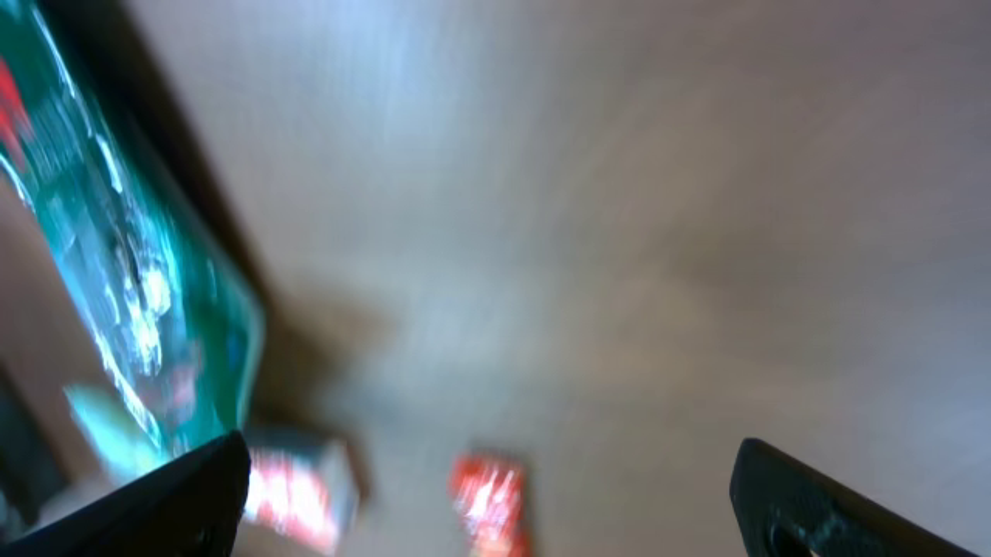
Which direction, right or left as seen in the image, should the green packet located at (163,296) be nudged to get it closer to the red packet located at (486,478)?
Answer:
right
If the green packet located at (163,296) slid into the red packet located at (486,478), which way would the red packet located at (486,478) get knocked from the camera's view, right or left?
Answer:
right
